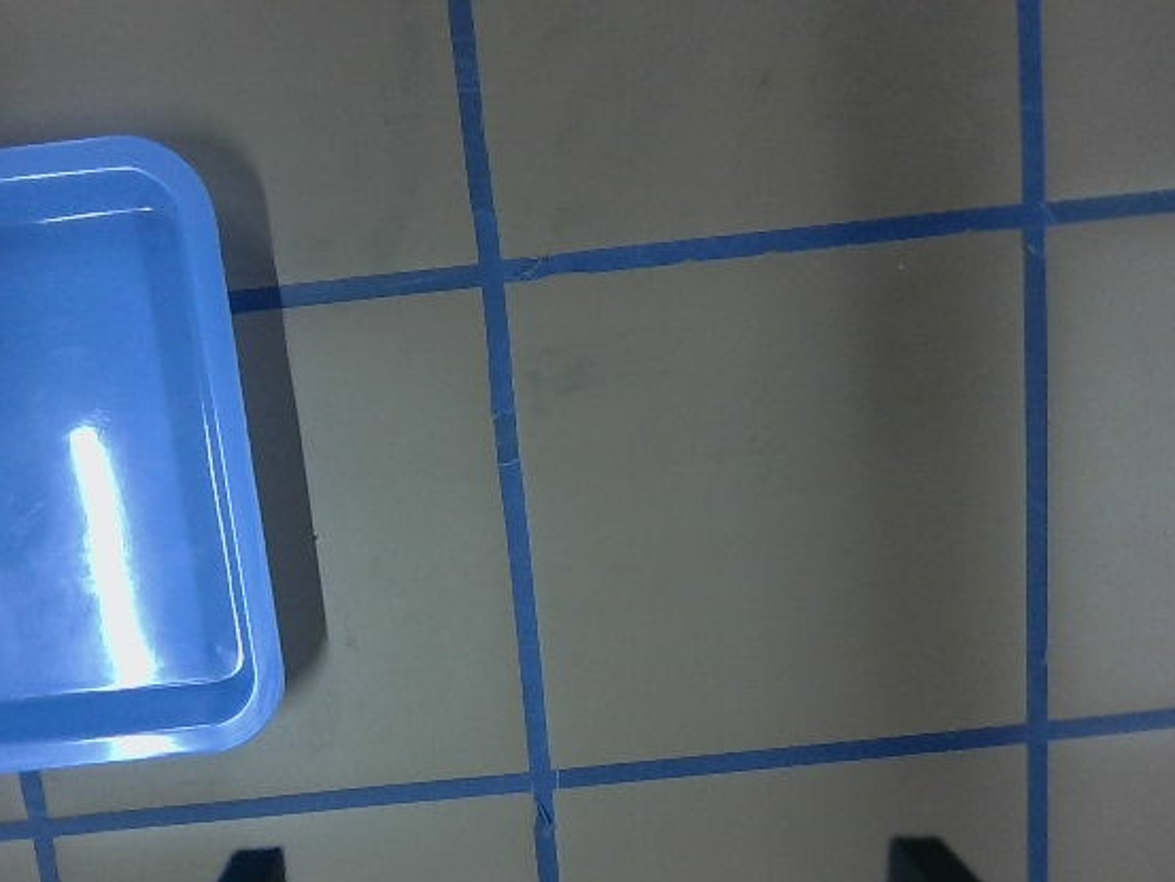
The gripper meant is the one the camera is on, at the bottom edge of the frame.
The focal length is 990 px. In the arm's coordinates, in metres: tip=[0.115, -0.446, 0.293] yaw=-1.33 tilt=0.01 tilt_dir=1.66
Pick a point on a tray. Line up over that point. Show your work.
Tray: at (47, 589)
Going straight down, the gripper lands at: (541, 563)
Gap right in the picture ≈ -0.230 m
Gap up in the picture ≈ -0.006 m
Picture right, in the arm's axes = (cos(yaw), sin(yaw)) = (cos(-1.33), sin(-1.33)) = (0.238, -0.971)
Picture up, in the arm's axes = (-sin(yaw), cos(yaw)) = (0.971, 0.238)
Move = gap right · picture right + gap up · picture up = -0.230 · (0.238, -0.971) + (-0.006) · (0.971, 0.238) = (-0.061, 0.222) m
Target = tip + move = (0.115, -0.446) + (-0.061, 0.222) = (0.054, -0.224) m
Length of the move = √((-0.061)² + 0.222²) = 0.230 m
Lined up before the move (within 0.02 m)? 0.230 ≥ 0.02, so no
